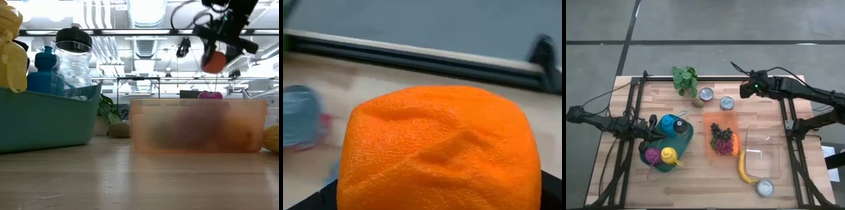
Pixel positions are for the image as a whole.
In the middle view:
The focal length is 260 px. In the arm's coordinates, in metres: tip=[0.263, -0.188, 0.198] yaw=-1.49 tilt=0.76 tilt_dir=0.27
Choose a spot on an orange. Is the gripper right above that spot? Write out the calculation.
Orange: at (439, 181)
Spot straight below the gripper: (446, 171)
Error right in the picture: about 0.002 m
Error up in the picture: about -0.012 m
Picture right, in the arm's axes = (cos(yaw), sin(yaw)) = (cos(-1.49), sin(-1.49)) = (0.081, -0.997)
Picture up, in the arm's axes = (-sin(yaw), cos(yaw)) = (0.997, 0.081)
Move = error right * picture right + error up * picture up = 0.002 * (0.081, -0.997) + (-0.012) * (0.997, 0.081) = (-0.012, -0.003) m
Goal = tip + move = (0.263, -0.188) + (-0.012, -0.003) = (0.251, -0.191) m
Distance to move = sqrt((-0.012)^2 + (-0.003)^2) = 0.012 m
Lined up (within 0.02 m)? 0.012 < 0.02, so yes
